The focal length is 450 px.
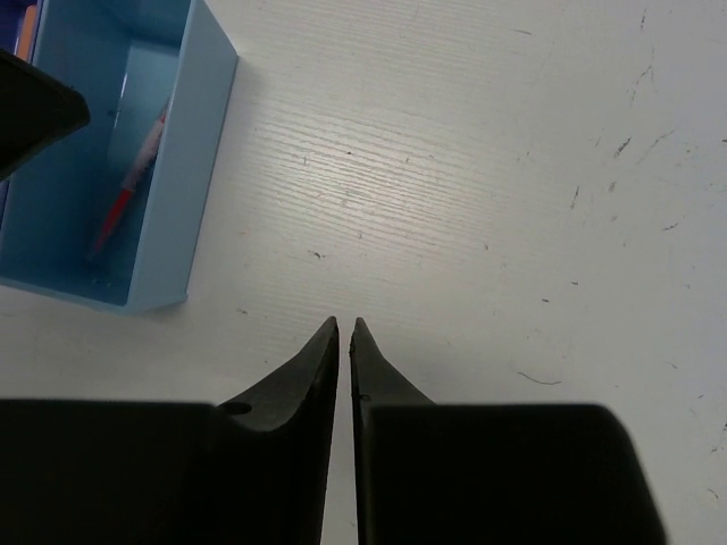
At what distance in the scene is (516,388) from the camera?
29.1 centimetres

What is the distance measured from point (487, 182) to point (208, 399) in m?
0.234

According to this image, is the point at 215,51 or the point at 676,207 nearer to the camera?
the point at 215,51

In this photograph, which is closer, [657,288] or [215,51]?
[215,51]

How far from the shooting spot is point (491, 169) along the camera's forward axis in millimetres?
286

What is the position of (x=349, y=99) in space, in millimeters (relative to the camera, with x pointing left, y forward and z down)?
(9, 287, -116)

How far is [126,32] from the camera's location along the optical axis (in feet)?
0.910

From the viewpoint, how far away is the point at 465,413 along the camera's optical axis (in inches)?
1.35

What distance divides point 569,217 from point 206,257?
9.39 inches

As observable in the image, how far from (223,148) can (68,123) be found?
11.1 cm

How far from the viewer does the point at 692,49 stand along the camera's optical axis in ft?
0.916

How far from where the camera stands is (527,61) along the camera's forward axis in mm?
283

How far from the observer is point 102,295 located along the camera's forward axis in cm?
23.5

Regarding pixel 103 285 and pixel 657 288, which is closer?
pixel 103 285

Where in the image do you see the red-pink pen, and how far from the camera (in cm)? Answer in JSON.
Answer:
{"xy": [127, 191], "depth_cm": 28.9}

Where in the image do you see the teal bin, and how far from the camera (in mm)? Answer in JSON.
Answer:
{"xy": [182, 204], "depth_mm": 257}

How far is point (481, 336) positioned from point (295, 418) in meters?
0.239

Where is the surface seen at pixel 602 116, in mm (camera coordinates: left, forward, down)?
(-153, 283, -105)

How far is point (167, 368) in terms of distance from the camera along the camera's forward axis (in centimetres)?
29.7
